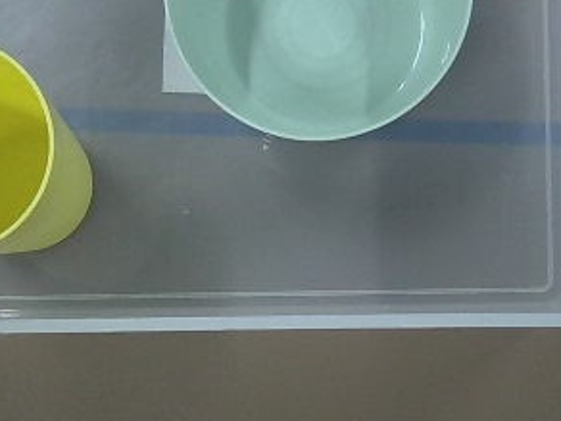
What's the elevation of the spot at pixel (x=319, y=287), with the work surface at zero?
0.0 cm
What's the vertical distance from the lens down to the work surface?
38.4 cm
